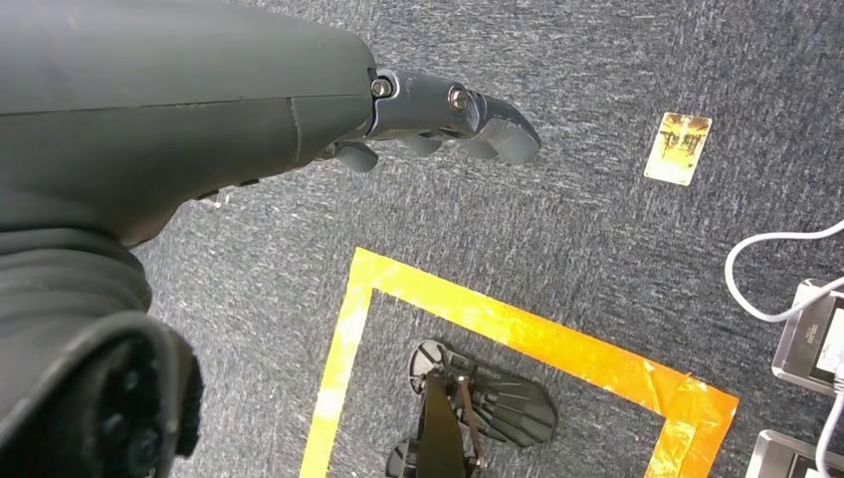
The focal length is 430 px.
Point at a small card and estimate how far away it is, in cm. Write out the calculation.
Location: (679, 148)
Opposite edges: (665, 181), (688, 115)
Size in the image = sqrt((688 - 665)^2 + (181 - 115)^2) = 70 px
Real size ≈ 8.2 cm
Depth = focal length * real size / size in the image = 430 * 8.2 / 70 = 50.4 cm
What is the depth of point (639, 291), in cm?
52.3
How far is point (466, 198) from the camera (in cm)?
62.3
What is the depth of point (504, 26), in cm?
60.4
